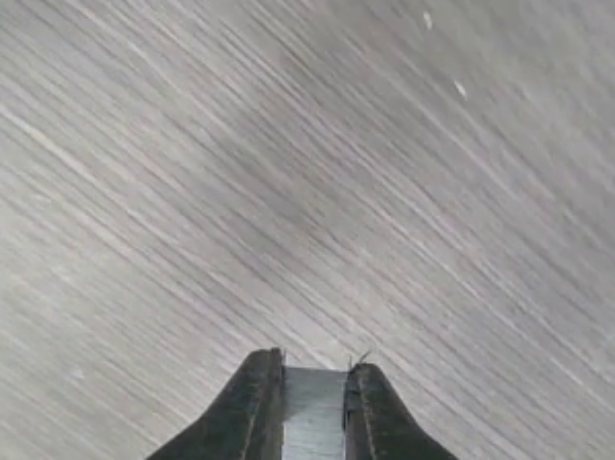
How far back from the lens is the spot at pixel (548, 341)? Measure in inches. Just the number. 9.8
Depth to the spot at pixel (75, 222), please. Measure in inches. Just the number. 9.2
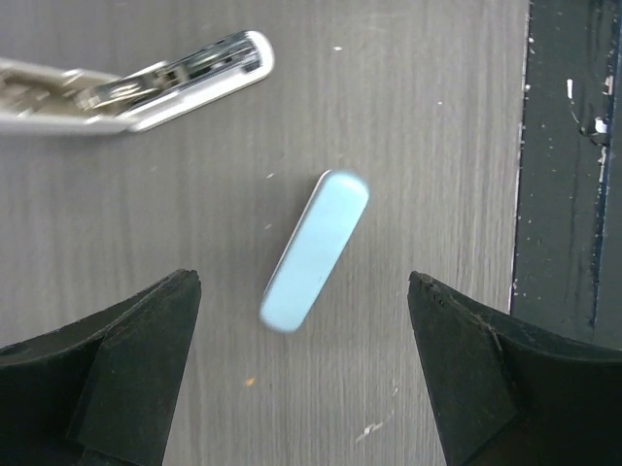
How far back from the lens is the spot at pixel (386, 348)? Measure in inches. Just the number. 10.8
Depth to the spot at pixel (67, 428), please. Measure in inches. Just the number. 2.7
